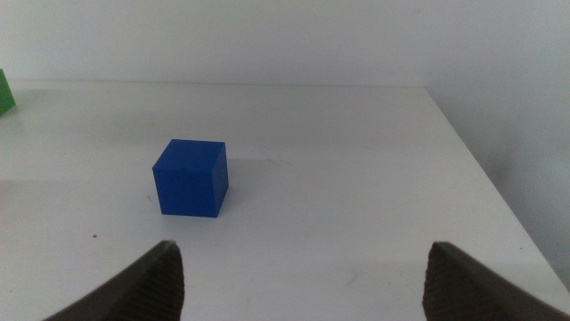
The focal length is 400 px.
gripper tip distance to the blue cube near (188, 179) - 235 millimeters.
